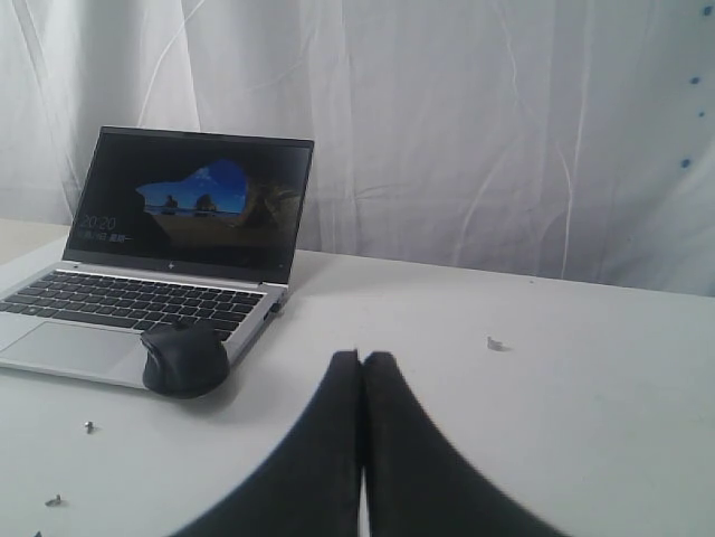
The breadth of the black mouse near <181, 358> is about 68mm.
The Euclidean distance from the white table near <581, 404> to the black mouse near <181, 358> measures 342mm.
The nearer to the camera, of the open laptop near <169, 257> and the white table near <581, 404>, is the white table.
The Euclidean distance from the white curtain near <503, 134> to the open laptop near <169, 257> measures 476mm.
